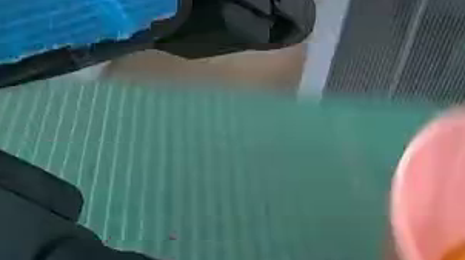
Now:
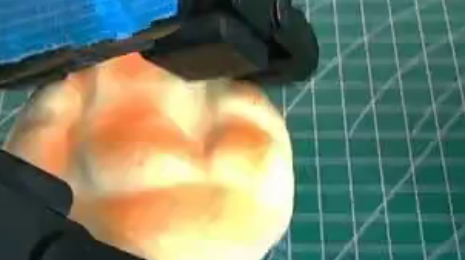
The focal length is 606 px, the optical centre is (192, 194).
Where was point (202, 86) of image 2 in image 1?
out of view
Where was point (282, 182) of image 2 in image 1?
out of view
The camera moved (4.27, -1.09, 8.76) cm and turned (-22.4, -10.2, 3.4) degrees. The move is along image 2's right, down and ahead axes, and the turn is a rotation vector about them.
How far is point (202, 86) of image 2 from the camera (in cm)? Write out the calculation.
Match in image 1: out of view, so can't triangulate
Depth ≈ 15.2 cm
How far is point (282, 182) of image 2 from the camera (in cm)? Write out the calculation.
Match in image 1: out of view, so can't triangulate
Depth ≈ 14.9 cm
